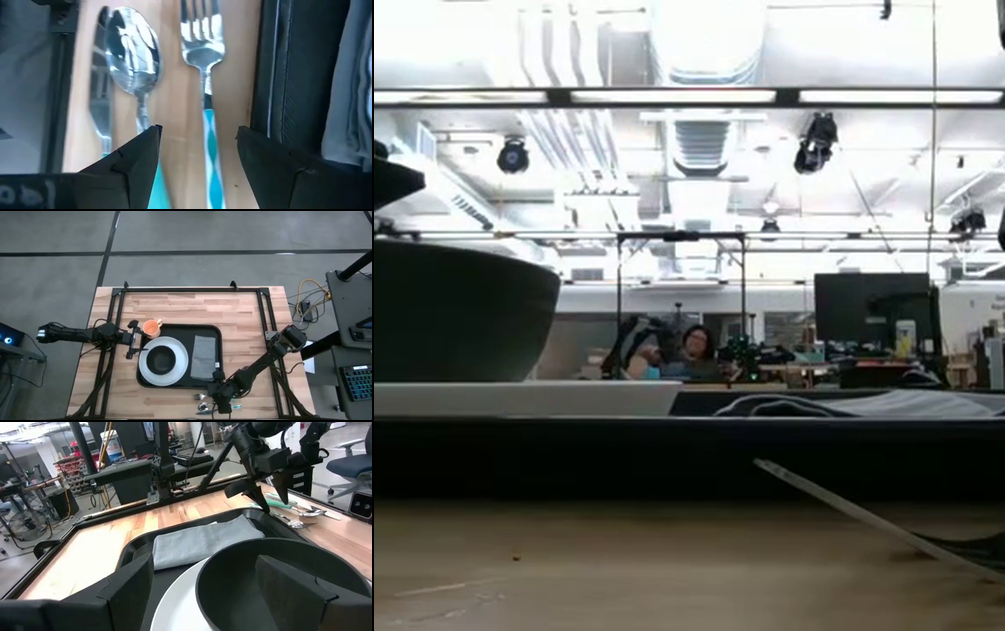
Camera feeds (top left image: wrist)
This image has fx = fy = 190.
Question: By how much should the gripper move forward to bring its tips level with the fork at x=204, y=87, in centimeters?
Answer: 3.2 cm

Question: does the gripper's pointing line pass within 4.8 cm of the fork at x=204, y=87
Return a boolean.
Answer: true

